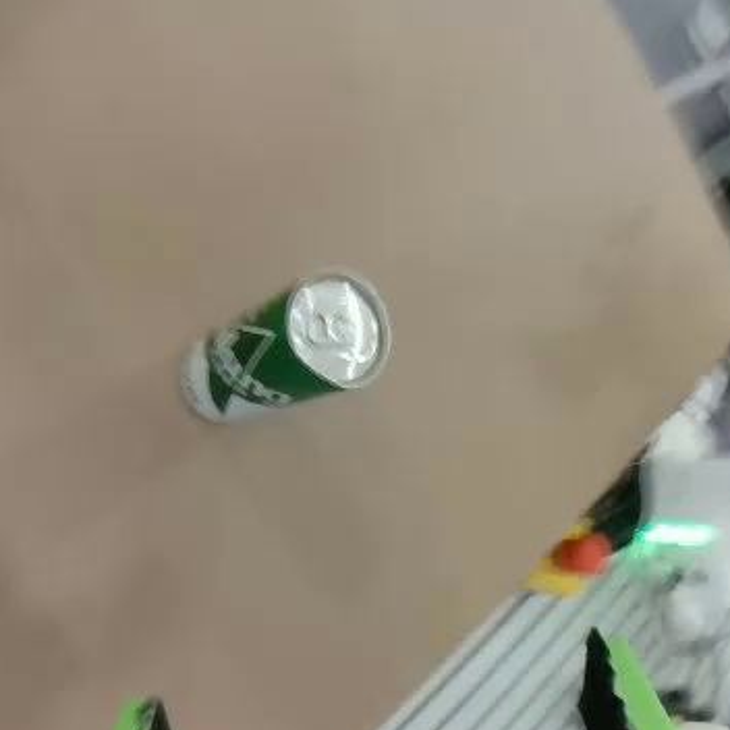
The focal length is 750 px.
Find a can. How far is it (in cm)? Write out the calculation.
Position in the image: (314, 343)
Edge pixels: (270, 302), (298, 402)
Apparent span = √((298 - 270)² + (402 - 302)²) = 104 px
Actual span ≈ 4.6 cm
Depth = focal length × actual span / apparent span = 750 × 4.6 / 104 = 33.2 cm
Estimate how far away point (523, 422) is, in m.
0.558
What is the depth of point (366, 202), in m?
0.500
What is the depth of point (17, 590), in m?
0.362
